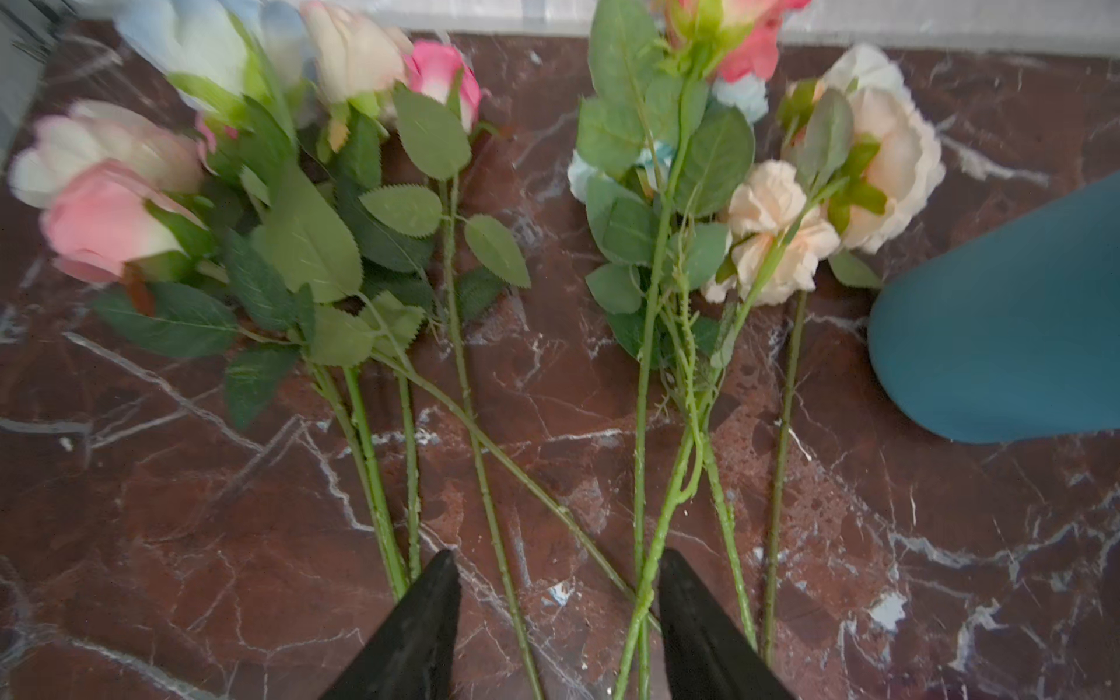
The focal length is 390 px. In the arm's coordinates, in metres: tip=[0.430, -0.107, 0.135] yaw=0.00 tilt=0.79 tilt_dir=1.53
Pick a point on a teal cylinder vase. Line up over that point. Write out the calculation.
Teal cylinder vase: at (993, 331)
Going straight down, the gripper lands at: (546, 527)
Error right in the picture: about 0.199 m
Error up in the picture: about 0.078 m
Picture right, in the arm's axes = (cos(yaw), sin(yaw)) = (cos(0.00), sin(0.00)) = (1.000, 0.000)
Picture up, in the arm's axes = (-sin(yaw), cos(yaw)) = (0.000, 1.000)
Move = error right * picture right + error up * picture up = 0.199 * (1.000, 0.000) + 0.078 * (0.000, 1.000) = (0.199, 0.078) m
Target = tip + move = (0.430, -0.107) + (0.199, 0.078) = (0.629, -0.029) m
Distance to move = sqrt(0.199^2 + 0.078^2) = 0.214 m
Lined up to begin with (within 0.02 m)? 0.214 >= 0.02, so no
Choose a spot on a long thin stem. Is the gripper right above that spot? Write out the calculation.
Long thin stem: at (802, 295)
Going straight down, the gripper lands at: (546, 527)
Error right in the picture: about 0.161 m
Error up in the picture: about 0.124 m
Picture right, in the arm's axes = (cos(yaw), sin(yaw)) = (cos(0.00), sin(0.00)) = (1.000, 0.000)
Picture up, in the arm's axes = (-sin(yaw), cos(yaw)) = (0.000, 1.000)
Move = error right * picture right + error up * picture up = 0.161 * (1.000, 0.000) + 0.124 * (0.000, 1.000) = (0.161, 0.124) m
Target = tip + move = (0.430, -0.107) + (0.161, 0.124) = (0.591, 0.017) m
Distance to move = sqrt(0.161^2 + 0.124^2) = 0.203 m
Lined up (within 0.02 m)? 0.203 >= 0.02, so no
